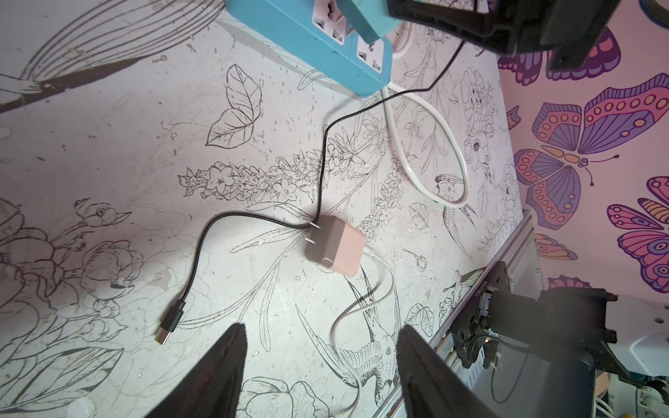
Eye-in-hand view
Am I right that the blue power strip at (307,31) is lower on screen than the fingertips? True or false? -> False.
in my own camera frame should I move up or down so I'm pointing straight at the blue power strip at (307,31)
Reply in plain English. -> To aim directly at the blue power strip at (307,31), the end effector must shift, in its own camera frame, up.
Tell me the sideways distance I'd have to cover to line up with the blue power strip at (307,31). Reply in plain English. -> Compared with the fingertips, the blue power strip at (307,31) sits off to the side by 0.5 in to the left.
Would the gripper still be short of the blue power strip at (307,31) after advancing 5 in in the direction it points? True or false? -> true
